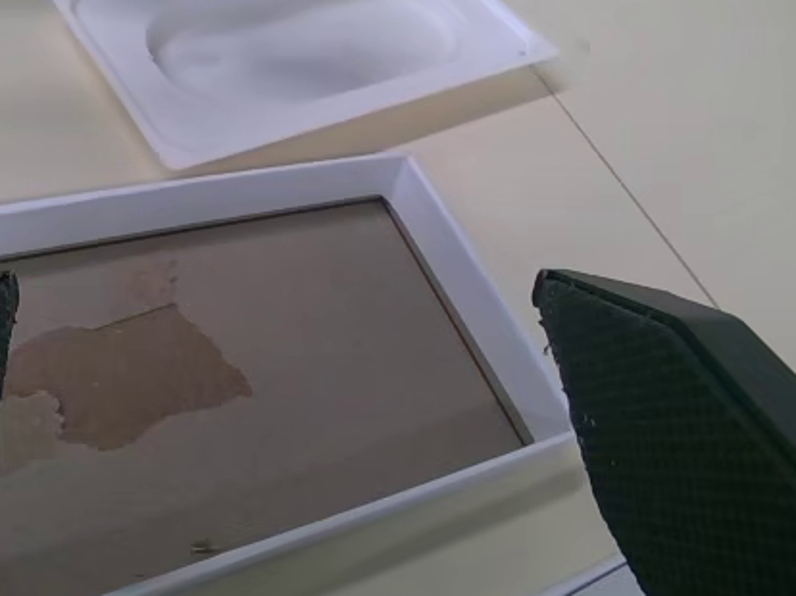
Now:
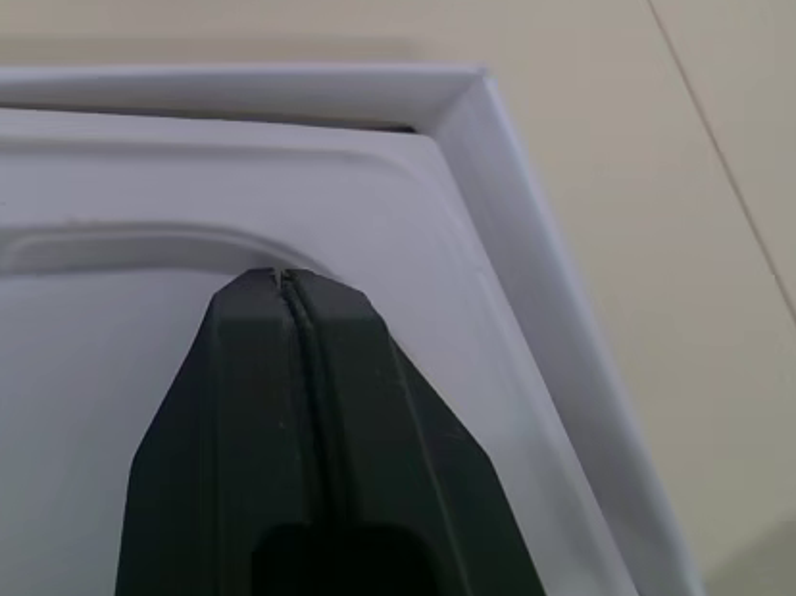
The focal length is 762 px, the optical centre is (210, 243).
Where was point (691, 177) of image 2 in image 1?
[580, 214]
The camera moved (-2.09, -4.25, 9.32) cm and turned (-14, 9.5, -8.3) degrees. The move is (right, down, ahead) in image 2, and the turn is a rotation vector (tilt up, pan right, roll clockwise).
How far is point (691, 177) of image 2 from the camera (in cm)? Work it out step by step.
Same point in image 1: (580, 214)
Lens distortion: small
Corrected for the turn = (580, 214) rotated by (14, -9.5, 8.3) degrees = (456, 74)
Disparity in x = 456 − 691 = -235 px
Pixels from centre = 456 − 210 = 246 px
Depth = (focal length × move right − pixels from centre × move ahead) / disparity = (762 × (-2.09) − 246 × 9.32) / (-235) = (-1592.58 − 2292.72) / (-235) = -3885.3 / (-235) = 16.5 cm
